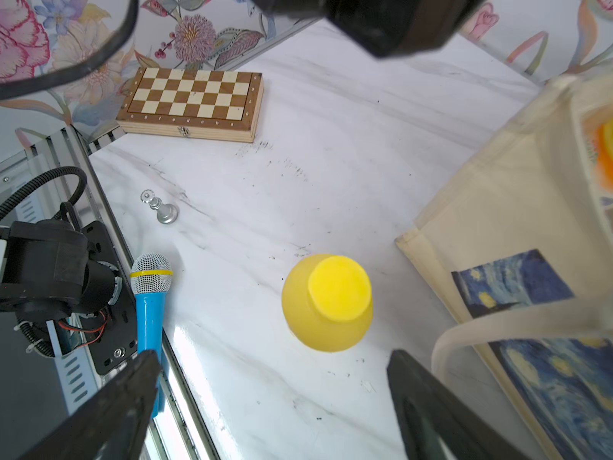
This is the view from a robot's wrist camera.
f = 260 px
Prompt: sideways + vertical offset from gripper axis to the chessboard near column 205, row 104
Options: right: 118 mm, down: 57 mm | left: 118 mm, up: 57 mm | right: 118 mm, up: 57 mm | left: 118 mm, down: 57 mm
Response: left: 118 mm, up: 57 mm

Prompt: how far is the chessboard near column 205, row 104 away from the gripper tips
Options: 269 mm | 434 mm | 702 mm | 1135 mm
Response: 434 mm

